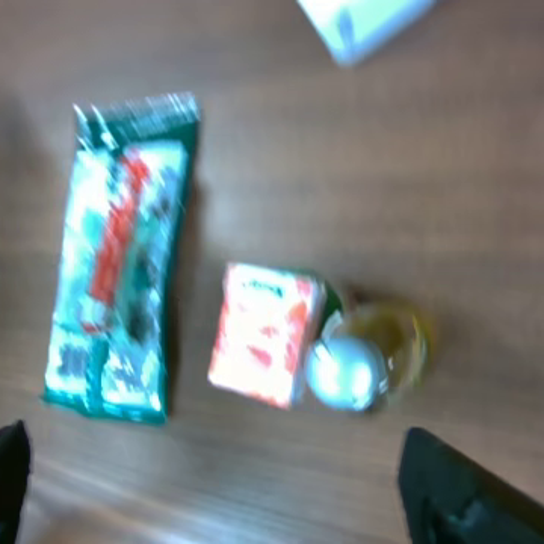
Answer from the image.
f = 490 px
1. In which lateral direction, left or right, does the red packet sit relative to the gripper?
right
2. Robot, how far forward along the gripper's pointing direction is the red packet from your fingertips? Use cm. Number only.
17.7
